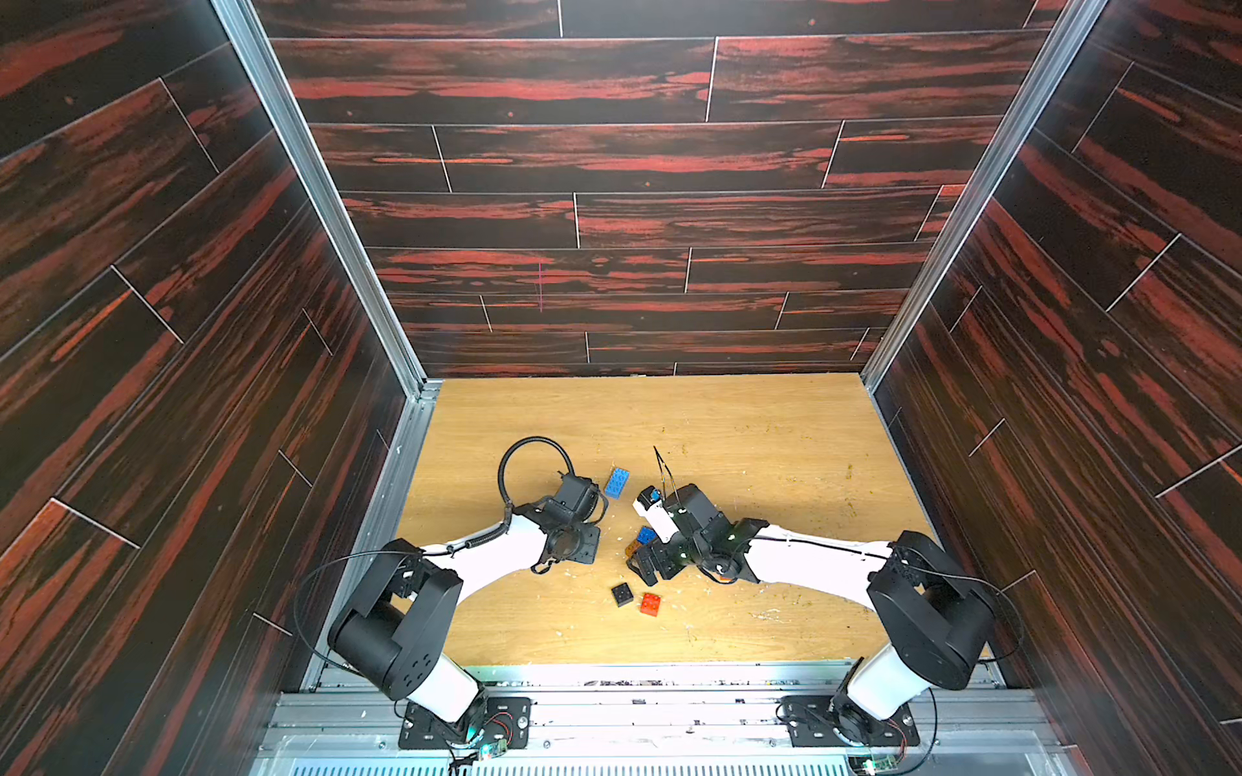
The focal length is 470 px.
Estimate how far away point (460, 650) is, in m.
0.832
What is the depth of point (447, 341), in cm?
117.9
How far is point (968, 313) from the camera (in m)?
0.907
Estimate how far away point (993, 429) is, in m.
0.840
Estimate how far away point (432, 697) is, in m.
0.562
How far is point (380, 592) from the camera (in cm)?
46.4
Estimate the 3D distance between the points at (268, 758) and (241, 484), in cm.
42.9
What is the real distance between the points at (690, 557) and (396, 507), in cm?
65.8
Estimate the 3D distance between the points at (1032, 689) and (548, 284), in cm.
114.5
